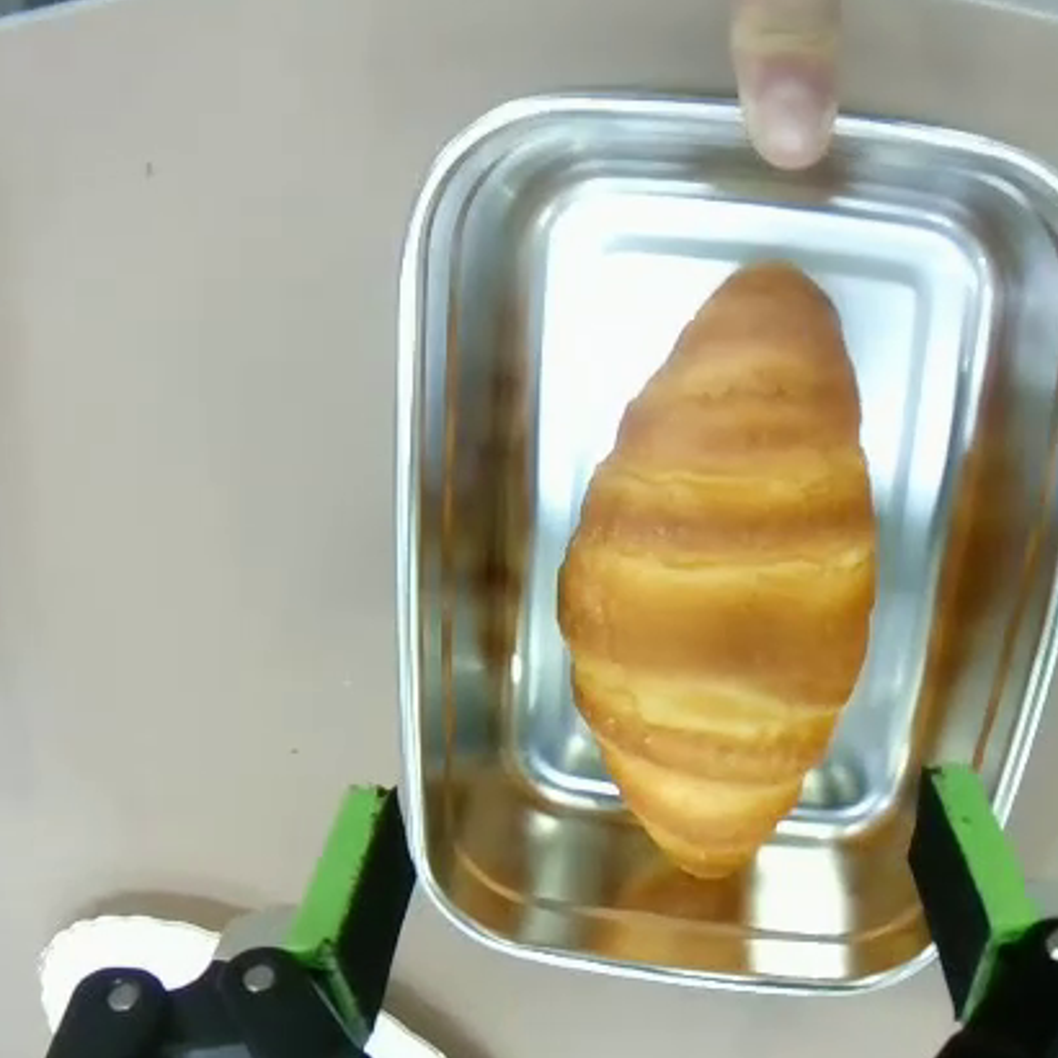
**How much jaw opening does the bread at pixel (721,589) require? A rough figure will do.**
64 millimeters.

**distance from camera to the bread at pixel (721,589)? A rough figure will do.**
180 millimeters.

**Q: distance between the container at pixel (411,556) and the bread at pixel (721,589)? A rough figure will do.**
60 millimeters.

